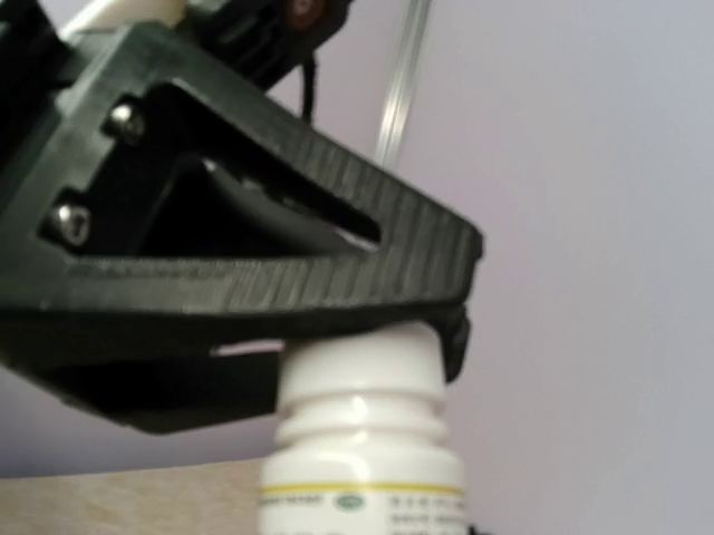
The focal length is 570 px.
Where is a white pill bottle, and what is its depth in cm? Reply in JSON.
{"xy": [363, 465], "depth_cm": 7.6}
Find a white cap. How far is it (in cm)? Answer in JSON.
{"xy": [395, 359], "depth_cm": 8.7}
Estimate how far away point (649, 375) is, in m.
0.593
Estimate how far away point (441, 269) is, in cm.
8.6
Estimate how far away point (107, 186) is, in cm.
8.9
